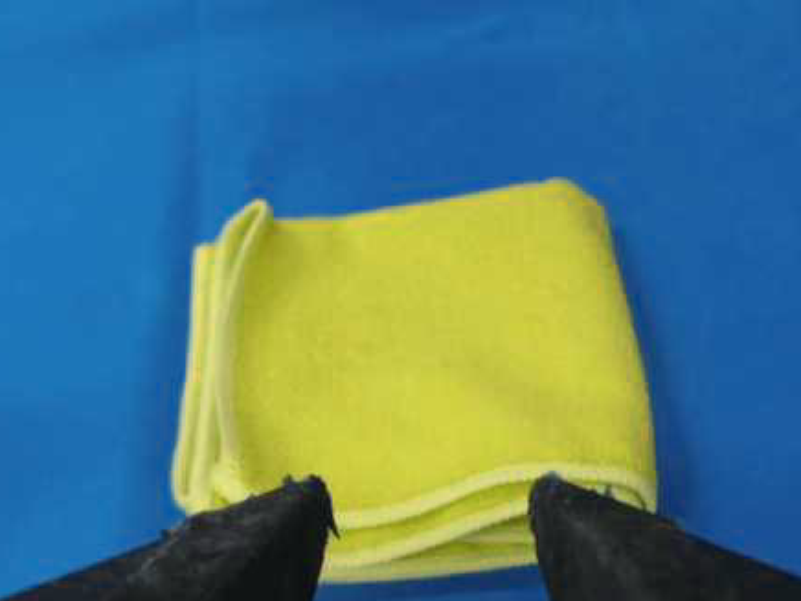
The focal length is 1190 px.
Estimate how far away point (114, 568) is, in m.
0.108
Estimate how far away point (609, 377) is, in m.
0.373
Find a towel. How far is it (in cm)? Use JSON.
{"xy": [423, 357], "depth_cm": 39.2}
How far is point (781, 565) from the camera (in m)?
0.343
